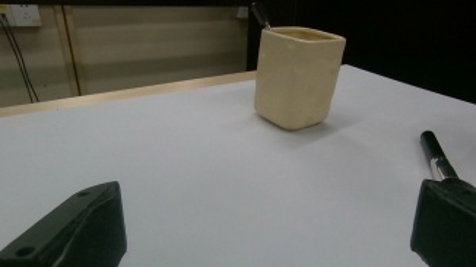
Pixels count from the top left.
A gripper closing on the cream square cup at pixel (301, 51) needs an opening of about 9.7 centimetres.
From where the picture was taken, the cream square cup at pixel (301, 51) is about 34.2 centimetres away.
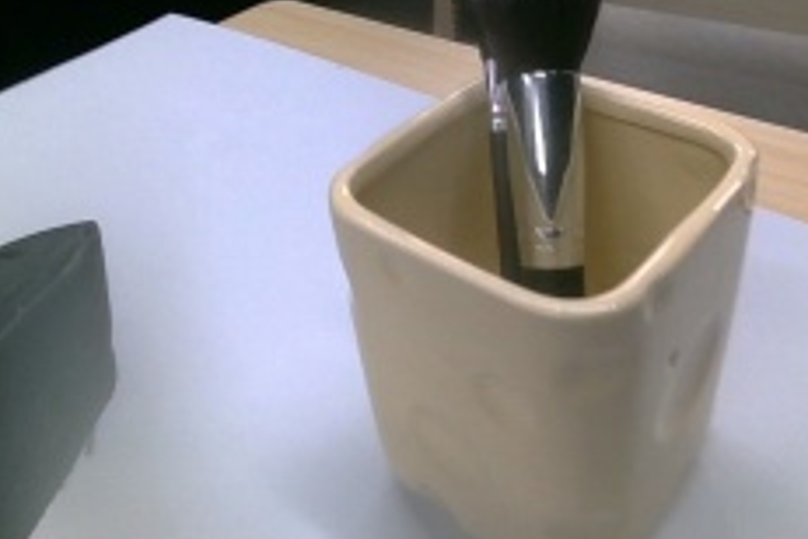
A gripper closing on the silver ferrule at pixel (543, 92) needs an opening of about 1.8 centimetres.
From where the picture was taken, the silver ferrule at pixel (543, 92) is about 19.4 centimetres away.
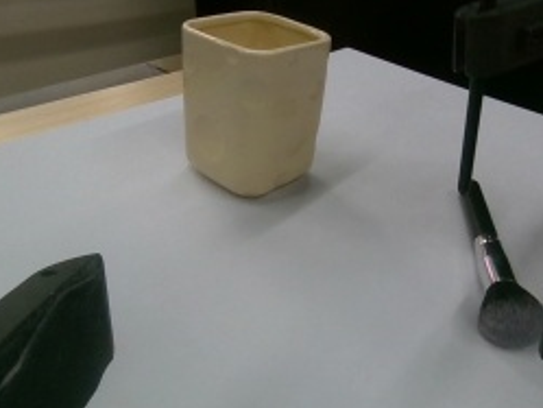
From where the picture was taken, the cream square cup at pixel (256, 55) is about 27.9 centimetres away.
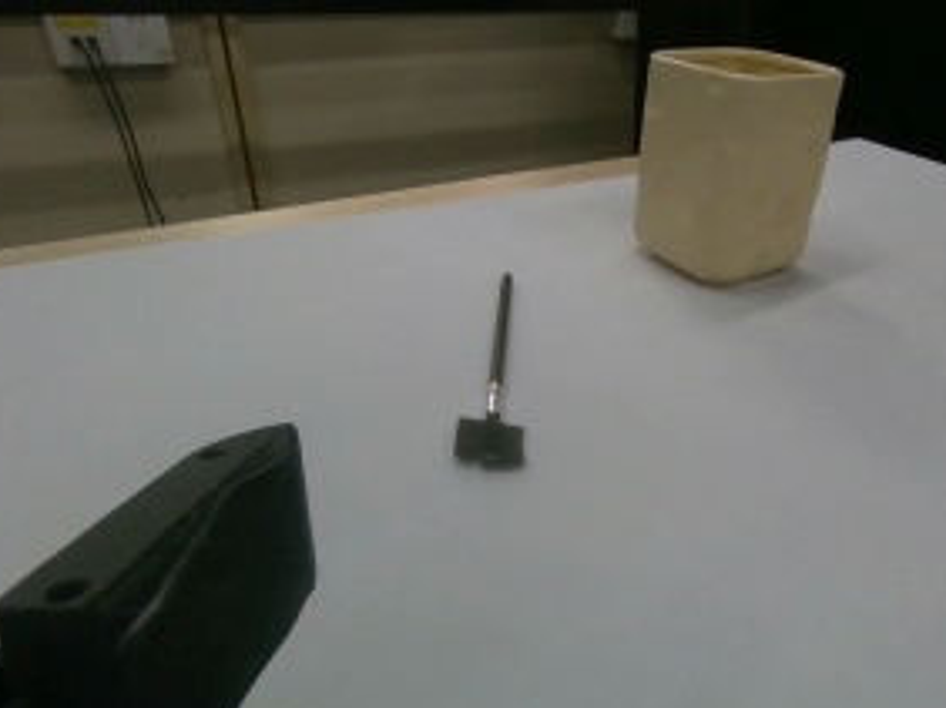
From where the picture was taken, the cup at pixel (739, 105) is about 34.4 centimetres away.
